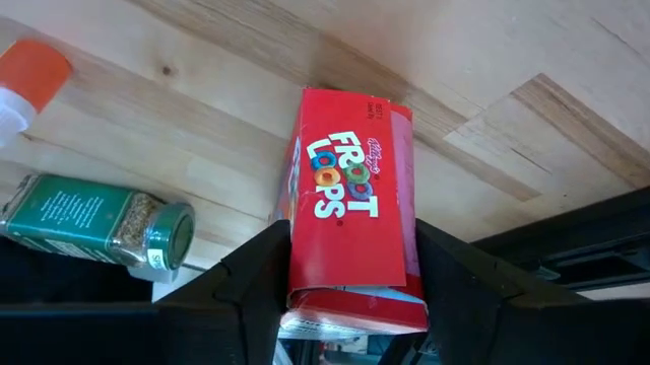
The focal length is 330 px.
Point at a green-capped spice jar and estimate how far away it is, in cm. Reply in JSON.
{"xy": [96, 217], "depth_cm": 20.4}
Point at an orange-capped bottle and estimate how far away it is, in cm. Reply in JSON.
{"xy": [25, 81], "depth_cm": 11.7}
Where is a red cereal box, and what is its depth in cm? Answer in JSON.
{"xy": [345, 204], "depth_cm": 9.0}
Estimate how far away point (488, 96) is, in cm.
11.7
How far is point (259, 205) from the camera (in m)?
0.22
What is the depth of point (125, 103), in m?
0.15
